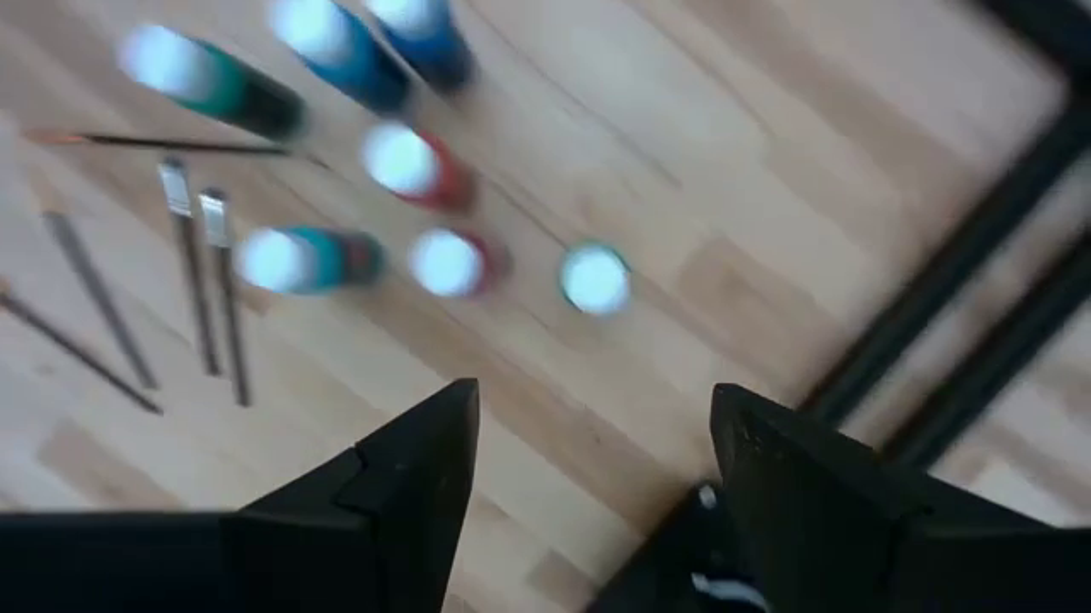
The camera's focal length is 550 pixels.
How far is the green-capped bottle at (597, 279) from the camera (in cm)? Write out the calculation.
True span ~ 3.0 cm
Edges: (558, 279), (628, 279)
Apparent span = 628 - 558 = 70 px
Distance from the camera = focal length * true span / apparent span = 550 * 3.0 / 70 = 23.6 cm
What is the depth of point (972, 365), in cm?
31.1
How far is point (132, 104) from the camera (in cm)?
34.4
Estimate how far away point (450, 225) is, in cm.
33.8
